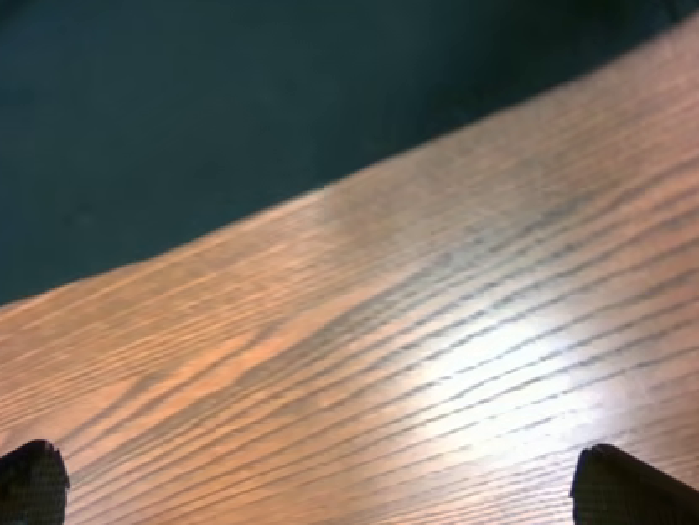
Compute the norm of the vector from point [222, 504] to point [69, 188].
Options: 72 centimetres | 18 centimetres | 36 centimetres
18 centimetres
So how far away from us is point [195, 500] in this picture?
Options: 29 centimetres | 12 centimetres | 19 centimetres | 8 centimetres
29 centimetres
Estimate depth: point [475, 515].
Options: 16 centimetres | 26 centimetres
26 centimetres
